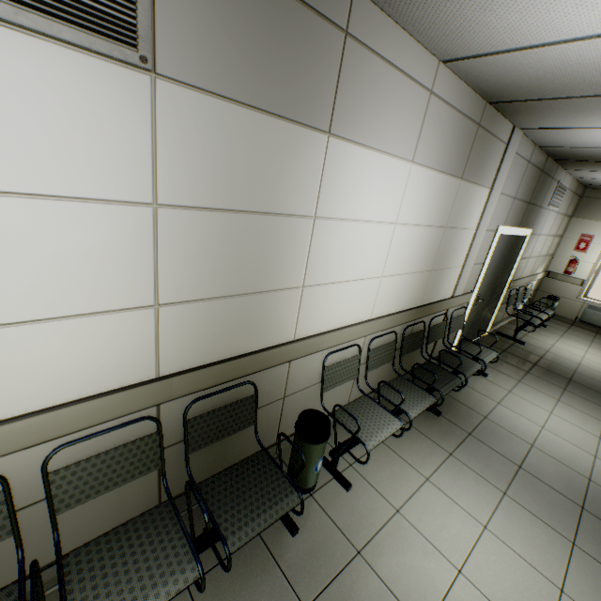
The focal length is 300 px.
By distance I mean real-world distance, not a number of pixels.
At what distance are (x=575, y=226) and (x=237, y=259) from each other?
9584 mm

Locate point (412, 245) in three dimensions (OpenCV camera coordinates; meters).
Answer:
(1.12, -0.55, 3.00)

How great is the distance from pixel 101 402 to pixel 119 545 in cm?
74

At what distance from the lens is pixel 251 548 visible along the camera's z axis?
2.01 m

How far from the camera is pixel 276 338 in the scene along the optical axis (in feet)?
7.27

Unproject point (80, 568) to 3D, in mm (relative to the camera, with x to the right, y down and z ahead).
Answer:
(-1039, 1265, 1418)

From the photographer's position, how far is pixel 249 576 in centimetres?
187

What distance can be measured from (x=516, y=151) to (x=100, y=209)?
463cm

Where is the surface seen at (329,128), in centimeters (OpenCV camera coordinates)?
(17, -104, 182)

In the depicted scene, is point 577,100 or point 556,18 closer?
point 556,18

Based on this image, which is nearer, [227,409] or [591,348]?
[227,409]

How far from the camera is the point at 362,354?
10.4 feet

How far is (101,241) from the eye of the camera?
1283 millimetres

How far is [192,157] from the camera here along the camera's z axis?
4.57ft

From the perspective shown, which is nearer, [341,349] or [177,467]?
[177,467]

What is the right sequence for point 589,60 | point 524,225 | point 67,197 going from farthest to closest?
point 524,225
point 589,60
point 67,197

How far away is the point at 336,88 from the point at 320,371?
2.15 m

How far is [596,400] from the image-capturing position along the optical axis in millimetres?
4516

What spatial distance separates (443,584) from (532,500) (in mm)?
1347

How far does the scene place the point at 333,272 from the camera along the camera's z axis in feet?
7.75

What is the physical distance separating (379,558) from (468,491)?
1.13 meters

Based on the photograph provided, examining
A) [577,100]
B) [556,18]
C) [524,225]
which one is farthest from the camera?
[524,225]

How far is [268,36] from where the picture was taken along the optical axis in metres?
1.41
